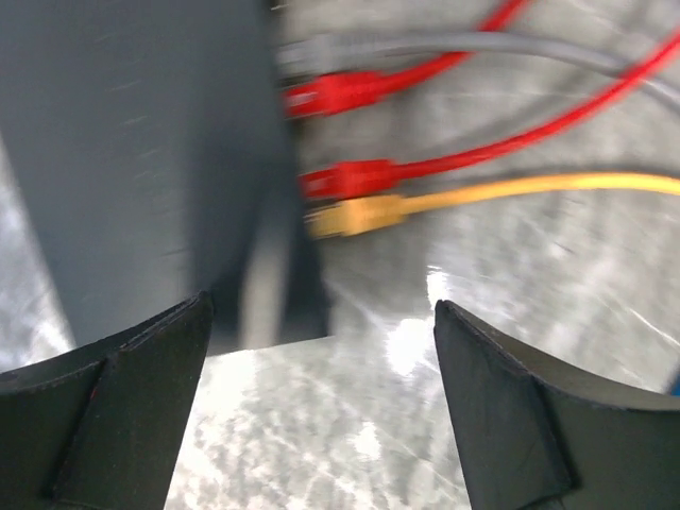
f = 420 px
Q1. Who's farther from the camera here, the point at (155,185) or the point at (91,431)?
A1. The point at (155,185)

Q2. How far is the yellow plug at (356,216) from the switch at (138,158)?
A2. Roughly 7.8 cm

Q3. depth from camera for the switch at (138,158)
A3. Roughly 14.1 cm

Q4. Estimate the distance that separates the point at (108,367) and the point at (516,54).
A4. Roughly 16.8 cm

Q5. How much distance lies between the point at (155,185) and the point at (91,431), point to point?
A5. Roughly 8.8 cm

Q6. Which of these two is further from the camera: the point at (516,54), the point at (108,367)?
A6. The point at (516,54)

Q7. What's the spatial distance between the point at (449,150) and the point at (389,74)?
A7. Roughly 3.8 cm

